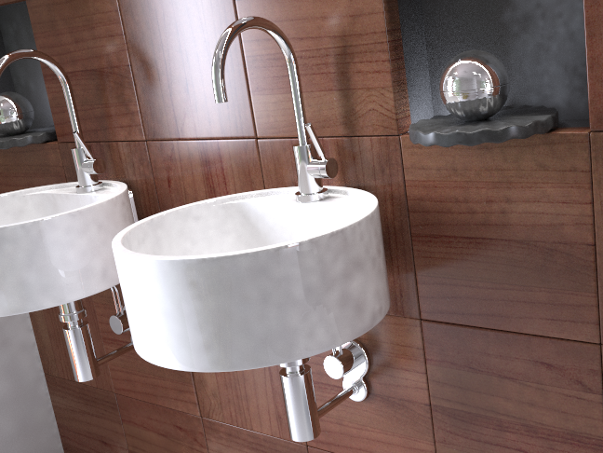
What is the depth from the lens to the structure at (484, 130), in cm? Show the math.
Edge pixels: (410, 136), (558, 117)
Real size across the view ~ 22.3 cm
Apparent size = sqrt((558 - 410)**2 + (136 - 117)**2) = 149 px
Focal length ~ 830 px
Depth = focal length * real size / apparent size = 830 * 22.3 / 149 = 124.2 cm
